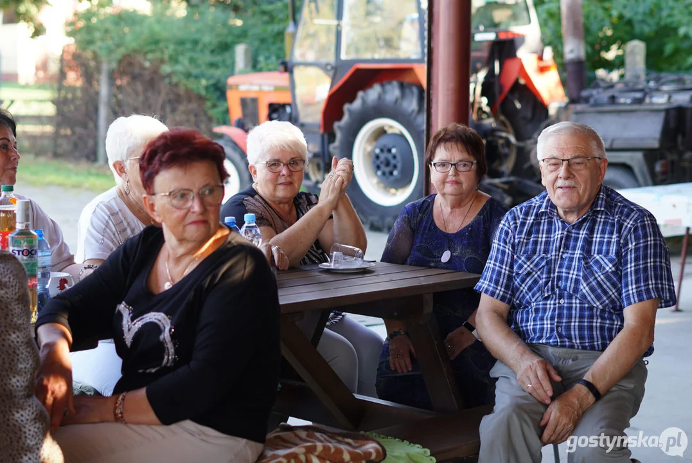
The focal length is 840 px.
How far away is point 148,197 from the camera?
6.48 ft

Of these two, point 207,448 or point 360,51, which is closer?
point 207,448

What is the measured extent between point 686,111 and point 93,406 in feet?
23.2

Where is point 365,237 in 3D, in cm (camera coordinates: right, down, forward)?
(7, 2, 325)

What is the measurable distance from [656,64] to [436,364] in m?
12.1

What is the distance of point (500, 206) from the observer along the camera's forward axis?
3.08 meters

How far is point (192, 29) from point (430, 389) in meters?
14.4

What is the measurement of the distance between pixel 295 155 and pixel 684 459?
6.19 ft

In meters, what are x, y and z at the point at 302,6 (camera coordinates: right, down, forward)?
(-0.42, -2.19, 8.24)

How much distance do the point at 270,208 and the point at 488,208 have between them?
31.0 inches

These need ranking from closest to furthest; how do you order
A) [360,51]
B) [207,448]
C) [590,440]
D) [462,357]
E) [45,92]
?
[207,448], [590,440], [462,357], [360,51], [45,92]

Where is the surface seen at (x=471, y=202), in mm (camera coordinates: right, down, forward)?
(456, -104, 3059)

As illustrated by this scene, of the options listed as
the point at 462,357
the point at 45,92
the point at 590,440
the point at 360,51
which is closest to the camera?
the point at 590,440

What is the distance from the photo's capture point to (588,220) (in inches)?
102

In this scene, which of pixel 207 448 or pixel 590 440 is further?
pixel 590 440

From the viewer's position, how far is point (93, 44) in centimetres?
1530

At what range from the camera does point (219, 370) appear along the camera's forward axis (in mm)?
1836

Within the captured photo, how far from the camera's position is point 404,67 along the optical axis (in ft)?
25.9

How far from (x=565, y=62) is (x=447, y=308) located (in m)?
8.86

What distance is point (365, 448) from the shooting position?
81.4 inches

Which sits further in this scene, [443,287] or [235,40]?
[235,40]

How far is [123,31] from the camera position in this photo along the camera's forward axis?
15.7m

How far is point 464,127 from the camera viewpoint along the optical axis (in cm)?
310
